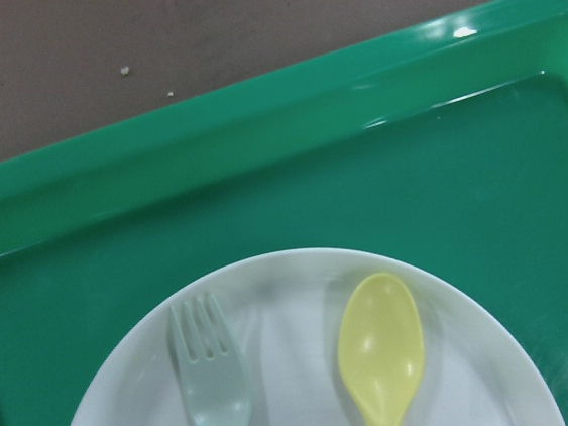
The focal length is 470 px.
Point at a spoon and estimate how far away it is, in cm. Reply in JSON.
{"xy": [381, 337], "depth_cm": 18.1}
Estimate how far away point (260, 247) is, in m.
0.20
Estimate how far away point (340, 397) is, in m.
0.19
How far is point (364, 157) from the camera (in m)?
0.20
